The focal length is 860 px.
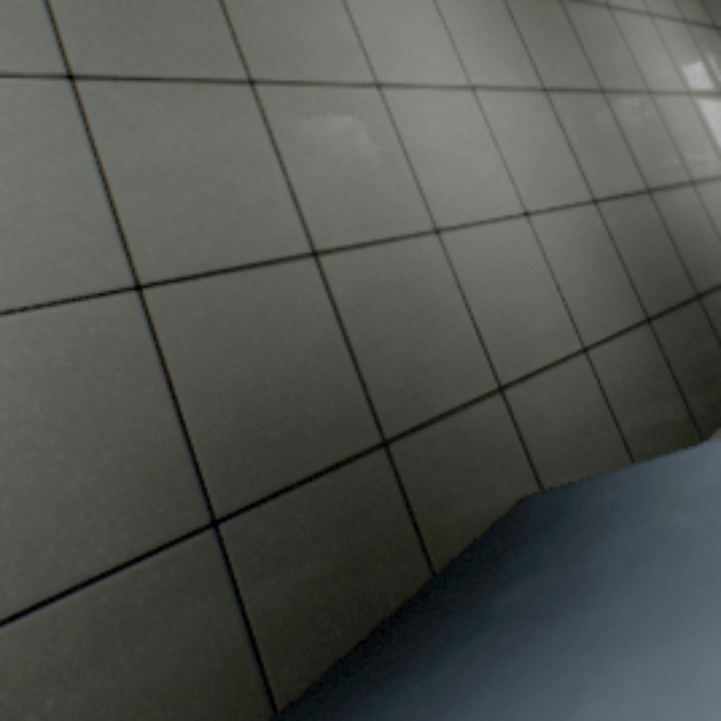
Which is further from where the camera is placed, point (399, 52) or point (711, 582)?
point (399, 52)

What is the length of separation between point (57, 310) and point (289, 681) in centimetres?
85

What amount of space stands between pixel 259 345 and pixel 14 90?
29.7 inches

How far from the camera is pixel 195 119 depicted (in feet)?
6.89

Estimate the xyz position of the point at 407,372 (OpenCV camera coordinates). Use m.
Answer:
(0.14, 0.01, 2.32)

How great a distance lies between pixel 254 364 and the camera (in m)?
2.02

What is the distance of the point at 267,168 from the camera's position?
2.21m

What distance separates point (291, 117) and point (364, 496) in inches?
39.6

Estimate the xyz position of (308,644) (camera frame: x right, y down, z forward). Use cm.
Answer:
(-9, 54, 192)

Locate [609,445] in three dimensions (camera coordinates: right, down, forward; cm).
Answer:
(81, 25, 281)

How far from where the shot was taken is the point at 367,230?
2377mm

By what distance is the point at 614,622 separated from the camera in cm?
138

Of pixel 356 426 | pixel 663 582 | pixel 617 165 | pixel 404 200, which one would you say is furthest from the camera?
pixel 617 165

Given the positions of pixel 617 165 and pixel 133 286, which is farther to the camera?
pixel 617 165

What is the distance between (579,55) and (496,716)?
9.99 feet

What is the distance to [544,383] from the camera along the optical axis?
269 cm

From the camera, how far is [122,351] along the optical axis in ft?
5.99

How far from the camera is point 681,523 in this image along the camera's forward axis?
1.61 meters

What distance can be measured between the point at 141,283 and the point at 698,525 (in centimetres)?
120

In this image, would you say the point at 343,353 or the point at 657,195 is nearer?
the point at 343,353

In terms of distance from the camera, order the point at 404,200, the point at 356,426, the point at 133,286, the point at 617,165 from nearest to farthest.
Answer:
the point at 133,286 → the point at 356,426 → the point at 404,200 → the point at 617,165

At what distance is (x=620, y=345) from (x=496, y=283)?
2.11ft

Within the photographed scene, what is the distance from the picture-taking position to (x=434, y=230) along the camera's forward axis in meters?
2.57
